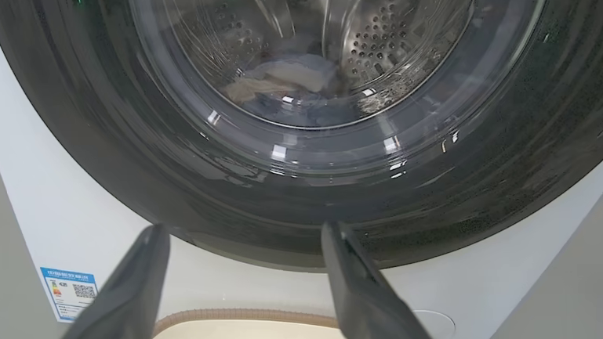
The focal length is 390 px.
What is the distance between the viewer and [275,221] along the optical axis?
1.130ft

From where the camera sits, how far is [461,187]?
33.1 cm

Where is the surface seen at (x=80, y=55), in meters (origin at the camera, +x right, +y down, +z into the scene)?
(-0.163, -0.085, 0.264)

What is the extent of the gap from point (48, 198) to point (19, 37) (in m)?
0.18

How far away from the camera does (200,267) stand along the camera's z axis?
42.0cm

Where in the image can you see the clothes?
(289, 84)

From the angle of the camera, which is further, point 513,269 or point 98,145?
point 513,269

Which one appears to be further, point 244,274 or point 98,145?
point 244,274

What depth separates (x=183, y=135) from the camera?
1.037 feet

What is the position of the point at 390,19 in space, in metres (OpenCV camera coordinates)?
(0.070, -0.119, 0.313)

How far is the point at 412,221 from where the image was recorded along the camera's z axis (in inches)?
13.59

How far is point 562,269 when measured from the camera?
2.466ft

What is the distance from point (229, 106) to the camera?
333 mm

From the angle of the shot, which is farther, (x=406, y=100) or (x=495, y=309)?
(x=495, y=309)

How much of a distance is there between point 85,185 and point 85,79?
12.5 cm

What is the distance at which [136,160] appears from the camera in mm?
305

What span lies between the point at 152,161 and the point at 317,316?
0.25 m

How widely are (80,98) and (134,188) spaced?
8.6cm
